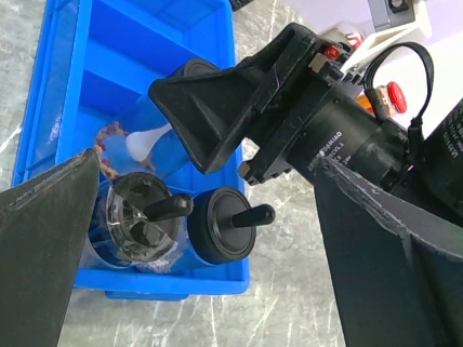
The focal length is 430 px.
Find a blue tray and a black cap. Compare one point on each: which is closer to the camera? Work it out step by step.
Blue tray: pixel (107, 57), depth ≈ 45.8 cm
Black cap: pixel (222, 222), depth ≈ 34.3 cm
Depths: 34.3 < 45.8
Answer: black cap
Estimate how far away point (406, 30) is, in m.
0.230
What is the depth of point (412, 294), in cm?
7.3
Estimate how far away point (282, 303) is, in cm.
54.7
